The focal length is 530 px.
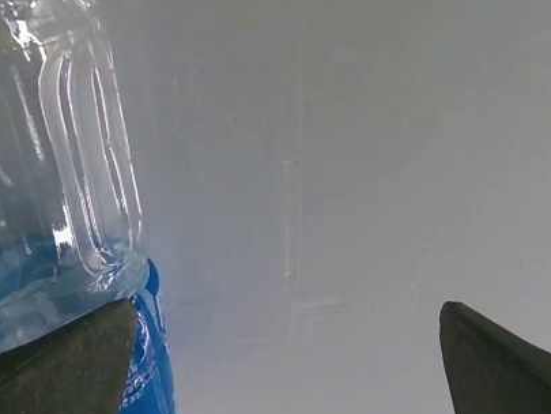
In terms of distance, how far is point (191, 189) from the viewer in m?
0.174

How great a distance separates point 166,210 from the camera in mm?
179

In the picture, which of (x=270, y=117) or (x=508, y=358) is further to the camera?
(x=270, y=117)

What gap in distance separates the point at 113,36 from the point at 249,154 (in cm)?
5.0

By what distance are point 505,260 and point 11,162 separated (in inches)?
6.53

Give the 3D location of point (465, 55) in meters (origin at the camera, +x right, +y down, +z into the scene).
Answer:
(0.053, -0.042, 0.148)

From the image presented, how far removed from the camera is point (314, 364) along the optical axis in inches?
8.40

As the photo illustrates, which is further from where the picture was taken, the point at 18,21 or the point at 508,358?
the point at 18,21

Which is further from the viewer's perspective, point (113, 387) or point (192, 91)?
point (192, 91)

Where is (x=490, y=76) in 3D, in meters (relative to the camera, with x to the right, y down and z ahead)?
(0.061, -0.037, 0.151)

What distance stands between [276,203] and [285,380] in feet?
0.281

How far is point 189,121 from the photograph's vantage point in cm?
16.2

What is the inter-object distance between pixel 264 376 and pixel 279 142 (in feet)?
0.344

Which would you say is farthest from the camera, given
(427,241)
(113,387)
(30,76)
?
(427,241)

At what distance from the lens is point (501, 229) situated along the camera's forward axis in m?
0.177

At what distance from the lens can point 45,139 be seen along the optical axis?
0.166 m

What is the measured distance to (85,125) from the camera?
164mm

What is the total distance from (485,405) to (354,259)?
85 millimetres

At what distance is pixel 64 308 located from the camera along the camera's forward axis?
15.6 centimetres

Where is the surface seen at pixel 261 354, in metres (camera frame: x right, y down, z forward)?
(-0.005, 0.059, 0.212)

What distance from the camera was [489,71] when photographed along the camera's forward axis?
0.492 feet

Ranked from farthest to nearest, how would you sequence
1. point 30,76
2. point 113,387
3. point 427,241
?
point 427,241, point 30,76, point 113,387
